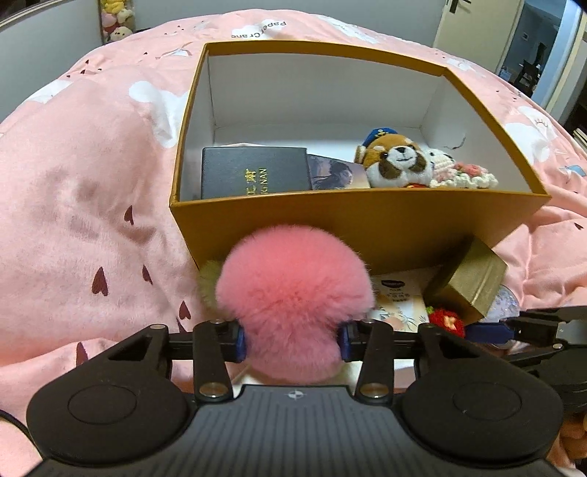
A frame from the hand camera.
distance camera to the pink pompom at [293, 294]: 102 mm
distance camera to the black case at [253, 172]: 178 mm
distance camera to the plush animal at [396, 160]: 220 mm
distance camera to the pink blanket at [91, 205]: 133 mm
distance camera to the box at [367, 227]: 158 mm
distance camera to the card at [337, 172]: 224 mm
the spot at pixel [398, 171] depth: 220 mm
